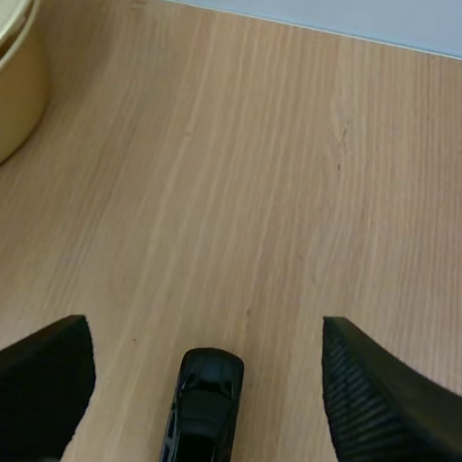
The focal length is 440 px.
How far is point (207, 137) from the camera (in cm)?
24.5
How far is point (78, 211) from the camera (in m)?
0.223
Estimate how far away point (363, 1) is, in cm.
25.5
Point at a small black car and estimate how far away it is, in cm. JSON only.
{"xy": [205, 408], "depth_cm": 17.2}
